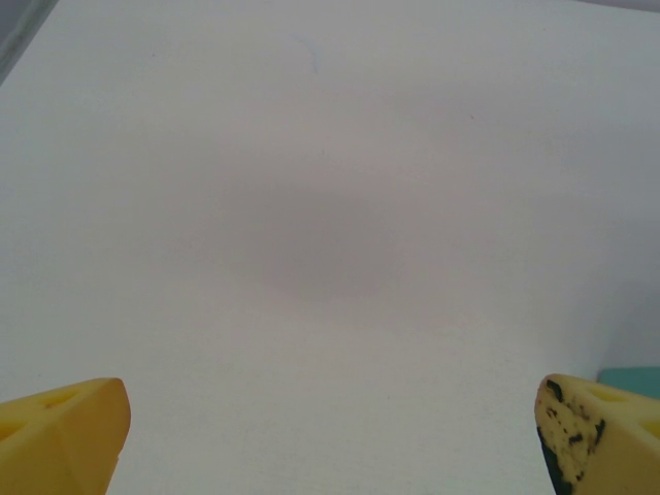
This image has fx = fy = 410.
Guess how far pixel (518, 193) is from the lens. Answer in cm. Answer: approx. 31.9 cm
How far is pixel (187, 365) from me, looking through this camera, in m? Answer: approx. 0.259 m
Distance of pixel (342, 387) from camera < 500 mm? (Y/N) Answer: Y
